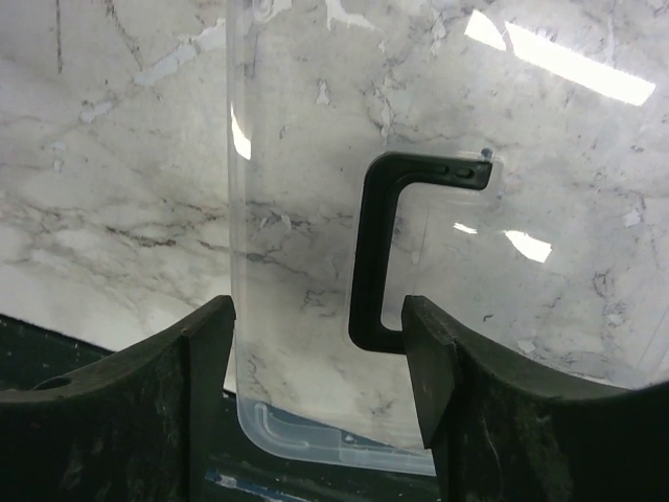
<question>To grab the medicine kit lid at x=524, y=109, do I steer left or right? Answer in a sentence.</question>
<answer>With respect to the fingers, the medicine kit lid at x=524, y=109 is located on the right.</answer>
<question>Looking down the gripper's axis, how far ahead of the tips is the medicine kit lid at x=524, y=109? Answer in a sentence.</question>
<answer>In the pointing direction, the distance still to close between the jaws and the medicine kit lid at x=524, y=109 is 0.047 m.</answer>
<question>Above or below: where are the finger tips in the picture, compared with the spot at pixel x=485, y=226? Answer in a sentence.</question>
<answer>The finger tips appear below the spot at pixel x=485, y=226 in the picture.</answer>
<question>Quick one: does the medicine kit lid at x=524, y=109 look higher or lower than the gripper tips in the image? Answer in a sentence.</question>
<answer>The medicine kit lid at x=524, y=109 is higher in the image.</answer>
